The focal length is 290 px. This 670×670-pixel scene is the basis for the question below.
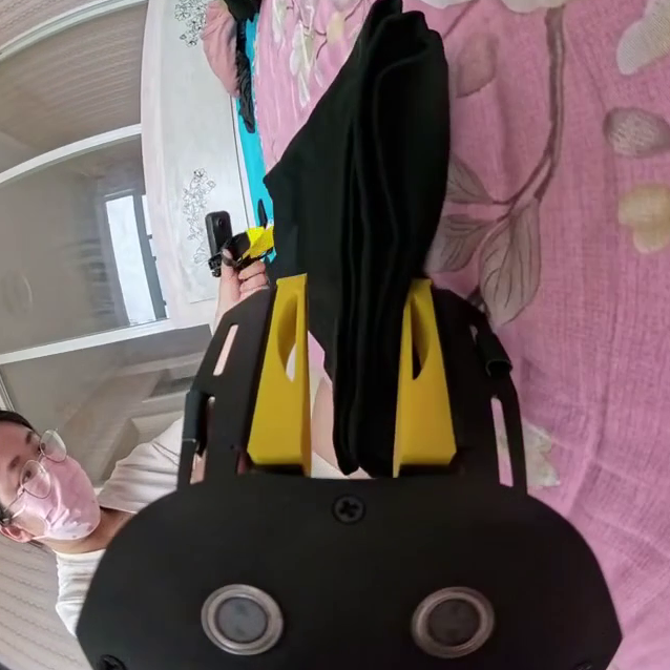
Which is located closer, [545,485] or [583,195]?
[583,195]

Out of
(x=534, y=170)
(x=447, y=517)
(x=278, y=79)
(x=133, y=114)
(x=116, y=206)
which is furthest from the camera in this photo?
(x=116, y=206)

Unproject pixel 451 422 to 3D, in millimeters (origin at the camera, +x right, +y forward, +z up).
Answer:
(28, 70, -23)

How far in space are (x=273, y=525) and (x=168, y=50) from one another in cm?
174.3

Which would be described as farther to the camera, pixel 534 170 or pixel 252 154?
pixel 252 154

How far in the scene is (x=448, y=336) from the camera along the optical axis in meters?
0.09

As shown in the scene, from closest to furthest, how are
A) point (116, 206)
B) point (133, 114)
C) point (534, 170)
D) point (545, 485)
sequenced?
point (534, 170) < point (545, 485) < point (133, 114) < point (116, 206)

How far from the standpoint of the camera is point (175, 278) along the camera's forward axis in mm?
1200

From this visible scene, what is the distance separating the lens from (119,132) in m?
0.97

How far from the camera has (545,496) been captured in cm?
10.0

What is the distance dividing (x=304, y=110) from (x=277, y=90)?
0.16m

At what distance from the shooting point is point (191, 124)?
0.99m

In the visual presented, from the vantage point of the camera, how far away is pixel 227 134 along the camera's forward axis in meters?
1.04

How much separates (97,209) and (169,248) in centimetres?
57.6

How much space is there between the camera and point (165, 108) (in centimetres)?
94.4

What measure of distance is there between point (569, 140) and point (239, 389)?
0.380 feet

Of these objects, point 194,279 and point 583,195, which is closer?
point 583,195

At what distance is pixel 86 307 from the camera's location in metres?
1.24

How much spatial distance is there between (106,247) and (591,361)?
5.833ft

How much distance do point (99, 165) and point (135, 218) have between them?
0.38 m

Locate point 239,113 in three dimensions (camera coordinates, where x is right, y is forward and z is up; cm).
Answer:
(-42.2, 97.5, 90.5)

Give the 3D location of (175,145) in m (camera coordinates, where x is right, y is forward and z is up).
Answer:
(-0.724, 1.013, 0.795)

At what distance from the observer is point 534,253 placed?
3.19 inches
